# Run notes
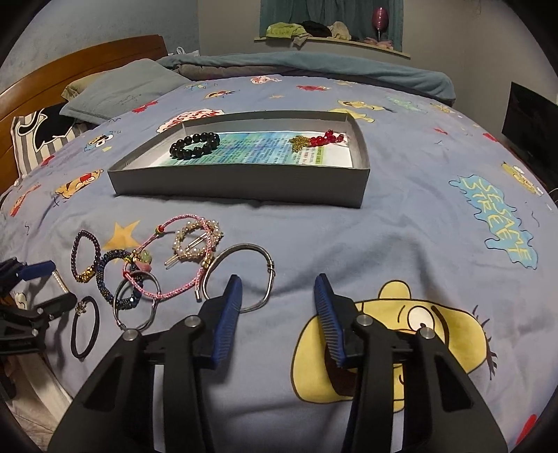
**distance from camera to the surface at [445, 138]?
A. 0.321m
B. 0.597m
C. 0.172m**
A. 0.321m

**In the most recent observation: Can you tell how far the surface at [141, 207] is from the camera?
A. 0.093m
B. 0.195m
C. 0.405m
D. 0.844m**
B. 0.195m

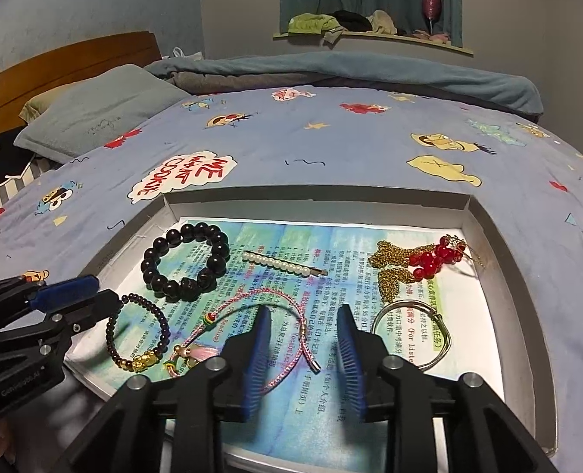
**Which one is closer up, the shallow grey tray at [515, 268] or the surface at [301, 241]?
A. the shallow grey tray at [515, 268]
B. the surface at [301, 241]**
A. the shallow grey tray at [515, 268]

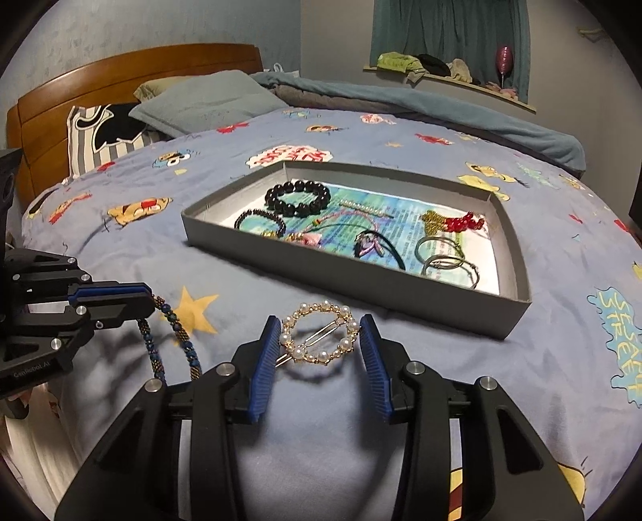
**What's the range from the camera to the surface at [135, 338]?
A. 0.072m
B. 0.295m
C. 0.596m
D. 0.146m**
D. 0.146m

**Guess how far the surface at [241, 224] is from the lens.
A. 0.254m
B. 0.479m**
A. 0.254m

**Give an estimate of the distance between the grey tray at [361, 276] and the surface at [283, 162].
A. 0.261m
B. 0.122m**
A. 0.261m

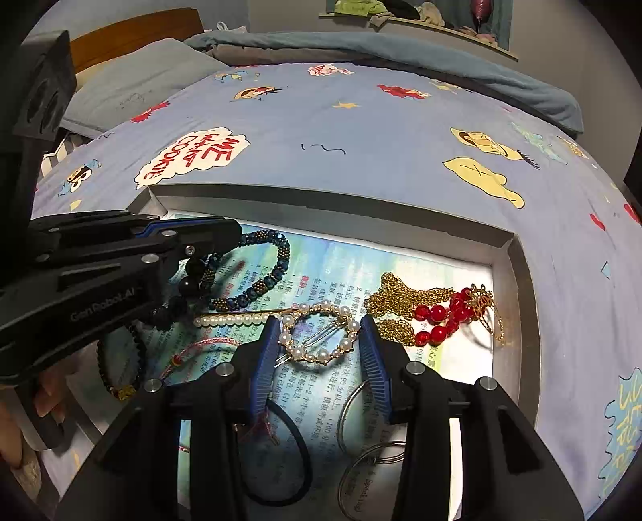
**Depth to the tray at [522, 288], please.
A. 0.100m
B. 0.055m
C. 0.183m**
A. 0.100m

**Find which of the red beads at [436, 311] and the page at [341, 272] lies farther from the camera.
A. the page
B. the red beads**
A. the page

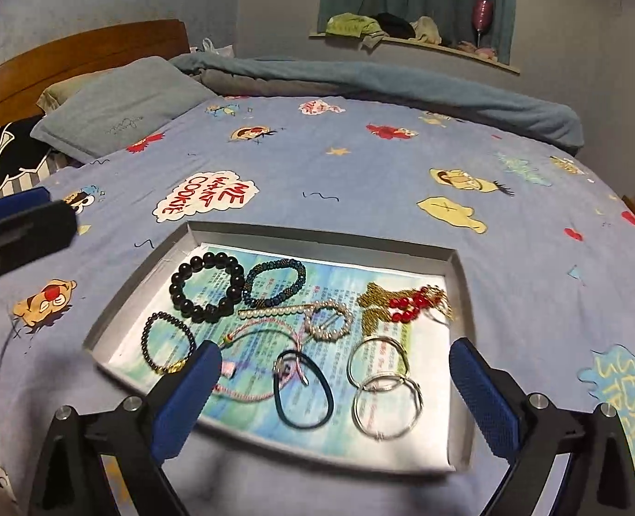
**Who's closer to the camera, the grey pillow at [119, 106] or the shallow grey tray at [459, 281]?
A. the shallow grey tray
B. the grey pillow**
A. the shallow grey tray

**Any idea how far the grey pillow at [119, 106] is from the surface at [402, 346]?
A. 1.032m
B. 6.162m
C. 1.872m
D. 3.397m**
A. 1.032m

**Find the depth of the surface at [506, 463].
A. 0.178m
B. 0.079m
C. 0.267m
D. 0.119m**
D. 0.119m

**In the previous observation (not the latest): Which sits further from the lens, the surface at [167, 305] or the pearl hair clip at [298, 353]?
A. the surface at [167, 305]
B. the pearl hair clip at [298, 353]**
A. the surface at [167, 305]

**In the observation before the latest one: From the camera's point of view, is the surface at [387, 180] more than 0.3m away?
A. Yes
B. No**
B. No

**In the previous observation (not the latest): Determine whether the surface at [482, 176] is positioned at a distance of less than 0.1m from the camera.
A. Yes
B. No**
B. No

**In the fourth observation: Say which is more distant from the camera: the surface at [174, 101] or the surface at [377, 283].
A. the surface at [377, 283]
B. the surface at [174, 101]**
B. the surface at [174, 101]

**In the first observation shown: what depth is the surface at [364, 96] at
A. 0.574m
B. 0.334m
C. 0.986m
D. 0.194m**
A. 0.574m

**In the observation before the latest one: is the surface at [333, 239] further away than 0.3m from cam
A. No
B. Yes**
A. No

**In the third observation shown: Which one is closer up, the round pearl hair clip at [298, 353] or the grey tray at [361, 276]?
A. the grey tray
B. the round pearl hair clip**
B. the round pearl hair clip

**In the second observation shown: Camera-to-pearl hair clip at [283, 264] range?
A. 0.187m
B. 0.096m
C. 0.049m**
A. 0.187m

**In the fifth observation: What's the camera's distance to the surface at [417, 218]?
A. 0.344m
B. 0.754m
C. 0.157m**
A. 0.344m

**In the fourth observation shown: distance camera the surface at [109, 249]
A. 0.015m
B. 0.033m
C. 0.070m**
C. 0.070m

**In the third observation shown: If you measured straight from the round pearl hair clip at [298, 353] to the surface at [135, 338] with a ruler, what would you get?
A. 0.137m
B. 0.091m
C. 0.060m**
A. 0.137m

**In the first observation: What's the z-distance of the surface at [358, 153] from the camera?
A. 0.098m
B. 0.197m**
B. 0.197m

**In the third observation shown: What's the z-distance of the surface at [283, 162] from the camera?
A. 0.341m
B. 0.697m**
A. 0.341m

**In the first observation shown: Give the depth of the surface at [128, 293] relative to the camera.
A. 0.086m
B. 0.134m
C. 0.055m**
B. 0.134m

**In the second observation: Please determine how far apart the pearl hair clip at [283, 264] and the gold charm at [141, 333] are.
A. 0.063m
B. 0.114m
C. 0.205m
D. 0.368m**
B. 0.114m

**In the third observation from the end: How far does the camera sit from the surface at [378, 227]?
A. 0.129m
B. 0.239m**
B. 0.239m

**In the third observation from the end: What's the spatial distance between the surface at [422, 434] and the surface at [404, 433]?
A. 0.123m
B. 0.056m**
B. 0.056m

